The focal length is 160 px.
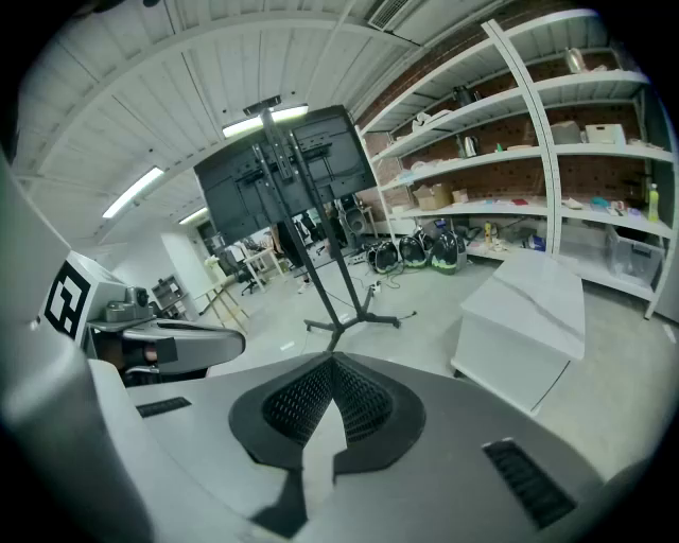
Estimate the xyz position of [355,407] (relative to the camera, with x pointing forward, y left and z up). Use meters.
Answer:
(0.071, -0.010, -0.074)

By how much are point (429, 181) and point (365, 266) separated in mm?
1601

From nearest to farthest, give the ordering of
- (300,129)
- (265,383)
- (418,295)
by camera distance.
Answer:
(265,383)
(300,129)
(418,295)

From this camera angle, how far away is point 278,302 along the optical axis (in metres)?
2.338

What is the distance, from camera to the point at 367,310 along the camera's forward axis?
1461 mm

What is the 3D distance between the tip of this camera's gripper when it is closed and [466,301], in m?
0.722

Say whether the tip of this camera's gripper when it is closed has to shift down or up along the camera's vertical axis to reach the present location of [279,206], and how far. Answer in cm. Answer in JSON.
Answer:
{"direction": "up", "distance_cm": 44.1}

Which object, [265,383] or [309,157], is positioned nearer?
[265,383]

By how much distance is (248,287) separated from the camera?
11.426ft

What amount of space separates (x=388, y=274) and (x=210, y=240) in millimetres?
5637

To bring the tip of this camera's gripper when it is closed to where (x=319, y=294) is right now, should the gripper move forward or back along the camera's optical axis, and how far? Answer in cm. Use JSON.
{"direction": "forward", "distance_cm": 97.7}

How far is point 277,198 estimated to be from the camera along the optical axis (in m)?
0.857

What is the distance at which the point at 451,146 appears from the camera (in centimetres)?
140.0

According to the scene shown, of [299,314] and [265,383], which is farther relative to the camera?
[299,314]

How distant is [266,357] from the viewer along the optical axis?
1.299 meters

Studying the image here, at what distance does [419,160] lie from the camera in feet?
6.249

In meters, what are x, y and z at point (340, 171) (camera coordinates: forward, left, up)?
(0.963, -0.019, 0.672)

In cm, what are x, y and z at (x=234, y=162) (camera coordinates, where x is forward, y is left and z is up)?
(83.7, 68.4, 73.0)

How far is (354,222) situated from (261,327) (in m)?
2.137

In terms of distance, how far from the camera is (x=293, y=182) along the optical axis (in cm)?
91.6

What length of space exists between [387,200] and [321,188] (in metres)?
2.405

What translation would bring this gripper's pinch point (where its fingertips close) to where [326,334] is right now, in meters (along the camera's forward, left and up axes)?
(1.254, 0.090, -0.508)

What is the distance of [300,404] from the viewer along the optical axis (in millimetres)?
68

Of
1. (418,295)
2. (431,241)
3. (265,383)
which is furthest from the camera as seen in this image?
(431,241)

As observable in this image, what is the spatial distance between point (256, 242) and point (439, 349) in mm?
3440

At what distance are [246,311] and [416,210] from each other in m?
2.997

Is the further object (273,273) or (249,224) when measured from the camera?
(273,273)
